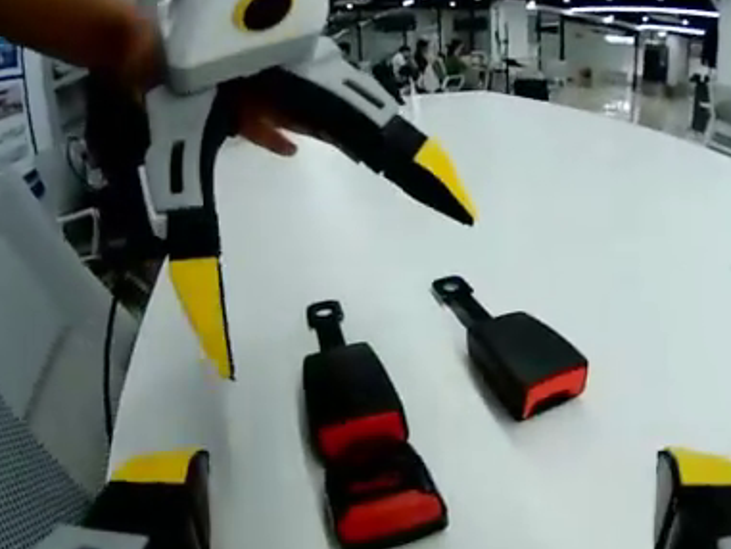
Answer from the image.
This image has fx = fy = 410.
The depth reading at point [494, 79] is 494.9cm.
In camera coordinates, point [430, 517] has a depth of 14.9cm.
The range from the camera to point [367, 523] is 14.6cm.
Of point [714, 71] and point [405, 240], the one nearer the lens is point [405, 240].
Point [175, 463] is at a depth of 9.2cm.
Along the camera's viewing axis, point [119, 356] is 30.9cm out.
